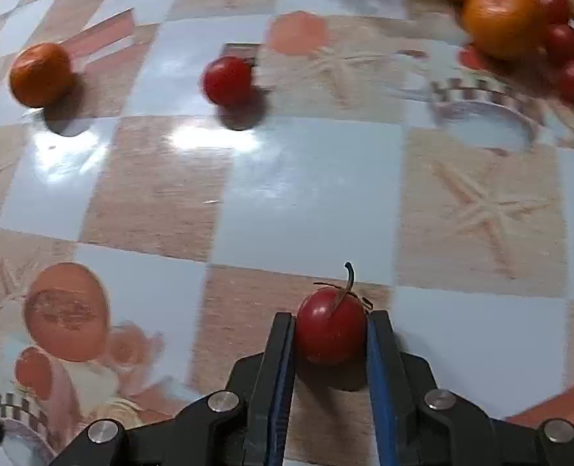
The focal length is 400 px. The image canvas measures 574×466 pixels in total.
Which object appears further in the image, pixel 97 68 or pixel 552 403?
pixel 97 68

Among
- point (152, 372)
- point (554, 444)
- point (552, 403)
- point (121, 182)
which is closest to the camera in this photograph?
point (554, 444)

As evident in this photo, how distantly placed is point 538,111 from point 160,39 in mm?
192

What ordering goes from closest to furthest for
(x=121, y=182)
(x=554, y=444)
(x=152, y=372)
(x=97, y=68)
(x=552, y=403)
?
(x=554, y=444) → (x=552, y=403) → (x=152, y=372) → (x=121, y=182) → (x=97, y=68)

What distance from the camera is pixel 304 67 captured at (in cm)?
16.7

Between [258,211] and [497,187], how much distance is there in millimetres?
91

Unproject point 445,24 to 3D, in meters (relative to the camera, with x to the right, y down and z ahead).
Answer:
(0.074, -0.101, 0.163)

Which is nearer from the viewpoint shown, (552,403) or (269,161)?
(552,403)

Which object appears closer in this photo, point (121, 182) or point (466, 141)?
point (466, 141)

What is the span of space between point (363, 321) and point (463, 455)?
5.9 centimetres

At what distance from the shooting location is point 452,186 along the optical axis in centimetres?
13.8

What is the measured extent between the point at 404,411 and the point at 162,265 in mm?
106

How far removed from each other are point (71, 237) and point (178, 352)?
7.5 cm

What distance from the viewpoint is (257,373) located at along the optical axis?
95 millimetres

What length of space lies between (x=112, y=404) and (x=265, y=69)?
0.15 m

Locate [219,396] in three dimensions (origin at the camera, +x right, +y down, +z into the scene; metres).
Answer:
(-0.016, 0.036, 0.083)

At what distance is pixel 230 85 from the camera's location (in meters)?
0.15

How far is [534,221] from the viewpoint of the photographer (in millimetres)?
127

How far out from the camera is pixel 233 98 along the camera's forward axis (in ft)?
0.52

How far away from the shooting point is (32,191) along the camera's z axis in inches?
6.93

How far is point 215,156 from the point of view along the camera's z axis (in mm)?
160

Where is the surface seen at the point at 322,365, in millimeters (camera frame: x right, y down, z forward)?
(11, 44, 127)

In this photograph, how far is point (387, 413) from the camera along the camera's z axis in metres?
0.08
